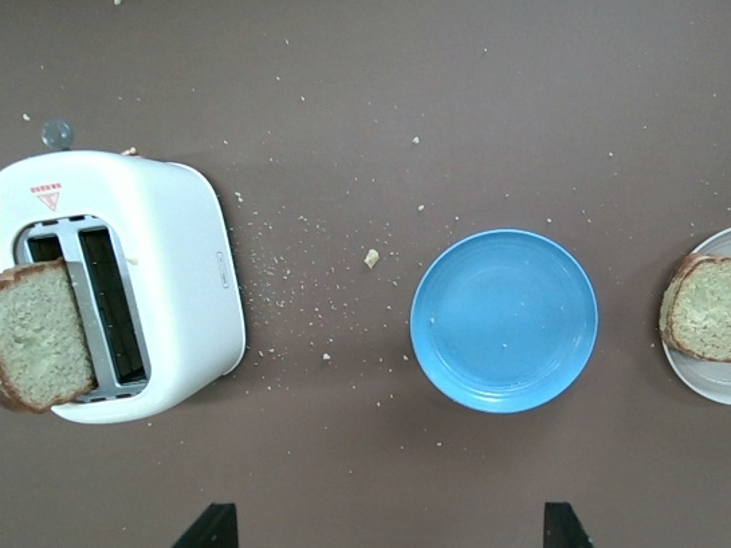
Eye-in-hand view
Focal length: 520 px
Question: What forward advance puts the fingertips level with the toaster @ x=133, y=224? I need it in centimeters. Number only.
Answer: 24.8

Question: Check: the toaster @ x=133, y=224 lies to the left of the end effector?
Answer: Yes.

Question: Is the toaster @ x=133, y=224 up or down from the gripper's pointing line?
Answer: up

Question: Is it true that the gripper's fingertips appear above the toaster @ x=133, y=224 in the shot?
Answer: No.

